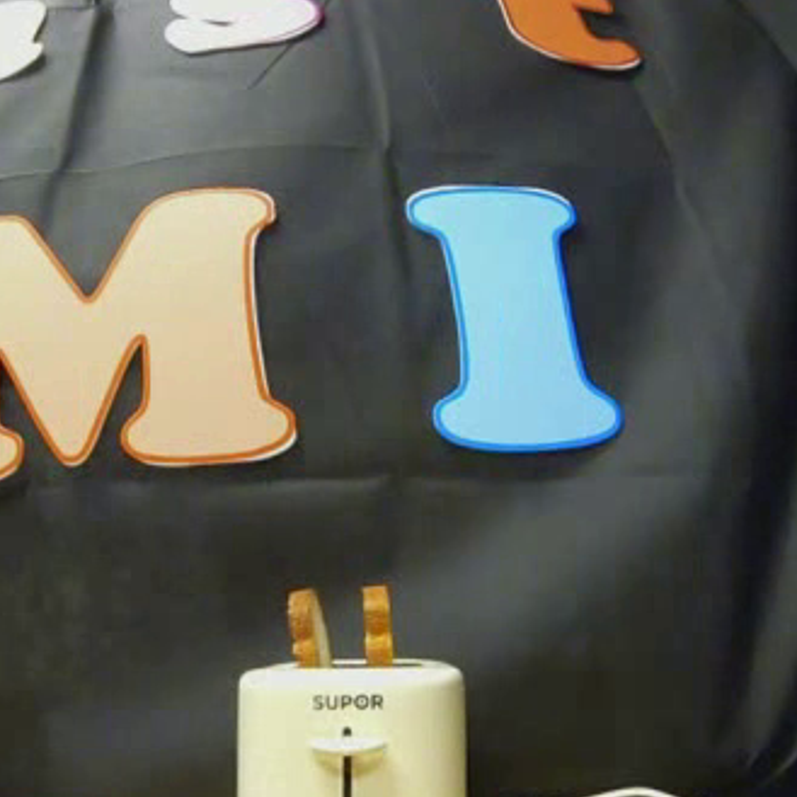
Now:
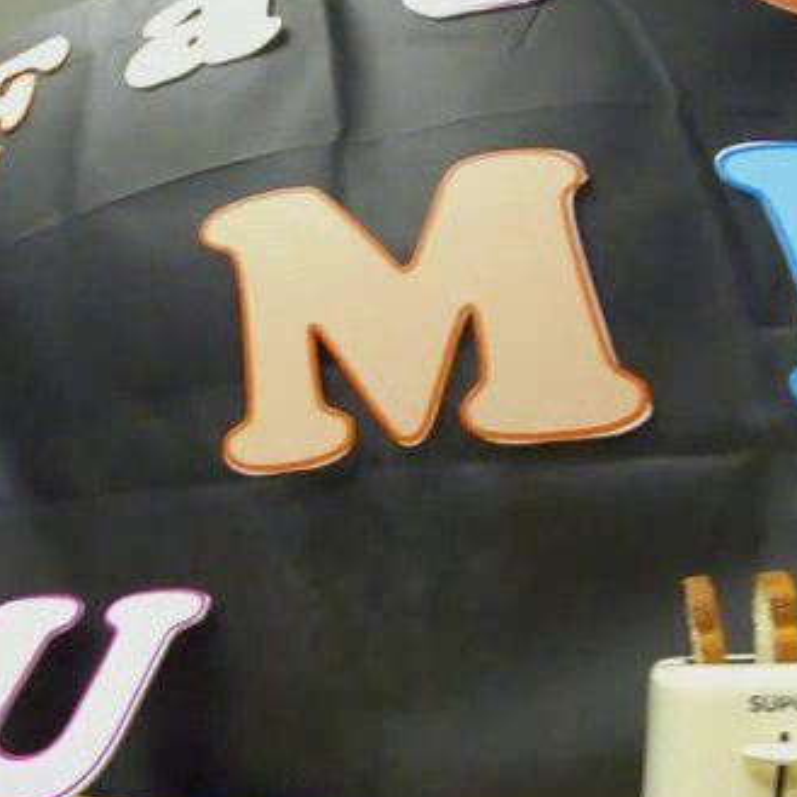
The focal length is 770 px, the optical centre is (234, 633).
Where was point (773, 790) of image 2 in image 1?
[342, 779]
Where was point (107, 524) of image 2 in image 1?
out of view
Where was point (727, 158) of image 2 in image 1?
[419, 201]
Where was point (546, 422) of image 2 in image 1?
[197, 447]
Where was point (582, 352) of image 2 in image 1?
[239, 382]
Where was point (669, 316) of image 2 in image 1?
[330, 349]
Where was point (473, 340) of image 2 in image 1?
[140, 368]
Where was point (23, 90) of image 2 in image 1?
out of view
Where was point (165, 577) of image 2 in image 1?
out of view
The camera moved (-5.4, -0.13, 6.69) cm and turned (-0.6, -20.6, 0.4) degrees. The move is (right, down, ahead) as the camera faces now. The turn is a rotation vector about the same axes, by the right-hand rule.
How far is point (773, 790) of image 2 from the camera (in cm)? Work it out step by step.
In image 1: (342, 779)
Lens distortion: too large to triangulate
Depth by eye ≈ 29.7 cm
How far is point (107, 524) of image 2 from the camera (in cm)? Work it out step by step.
In image 1: out of view, so can't triangulate
Depth by eye ≈ 89.0 cm
